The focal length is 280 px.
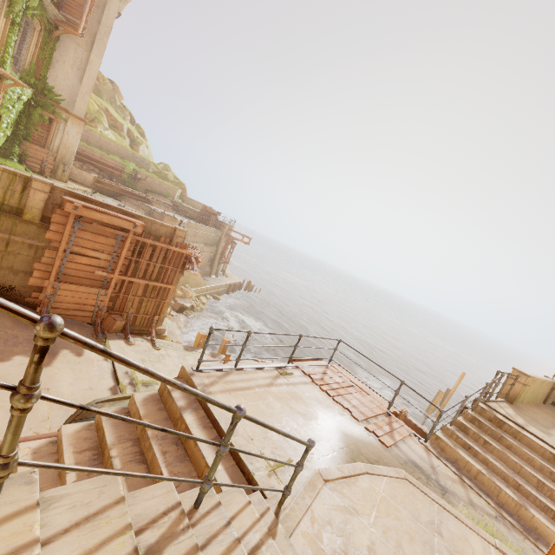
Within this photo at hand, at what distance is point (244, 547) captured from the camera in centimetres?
243

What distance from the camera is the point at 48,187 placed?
9.72 metres

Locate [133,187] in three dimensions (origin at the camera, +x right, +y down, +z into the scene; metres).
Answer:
(-14.94, -9.29, 28.72)

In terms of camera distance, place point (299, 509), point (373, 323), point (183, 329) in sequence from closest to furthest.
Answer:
1. point (299, 509)
2. point (183, 329)
3. point (373, 323)

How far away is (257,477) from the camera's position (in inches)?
155

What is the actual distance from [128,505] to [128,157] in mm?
33500

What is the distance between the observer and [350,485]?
4.32m

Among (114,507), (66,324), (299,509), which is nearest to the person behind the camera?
(114,507)

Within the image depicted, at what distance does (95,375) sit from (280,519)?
27.8 ft

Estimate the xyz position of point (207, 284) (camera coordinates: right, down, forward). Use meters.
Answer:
(-7.96, 0.74, 31.66)

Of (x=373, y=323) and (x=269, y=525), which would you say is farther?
(x=373, y=323)

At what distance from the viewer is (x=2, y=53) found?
13859 millimetres

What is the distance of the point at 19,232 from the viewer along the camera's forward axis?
9.69m

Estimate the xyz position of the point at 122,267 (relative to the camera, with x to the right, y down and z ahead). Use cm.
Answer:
(-673, -43, 1207)

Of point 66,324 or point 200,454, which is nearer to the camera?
point 200,454

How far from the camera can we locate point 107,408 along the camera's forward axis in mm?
4863

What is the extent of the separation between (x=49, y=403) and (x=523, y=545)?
10482 mm

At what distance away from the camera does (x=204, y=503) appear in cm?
243

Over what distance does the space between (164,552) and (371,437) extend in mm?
5568

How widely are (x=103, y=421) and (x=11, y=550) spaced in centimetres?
397

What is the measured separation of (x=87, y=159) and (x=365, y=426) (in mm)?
28813

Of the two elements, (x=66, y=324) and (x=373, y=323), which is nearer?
(x=66, y=324)

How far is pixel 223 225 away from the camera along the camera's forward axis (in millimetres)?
34938
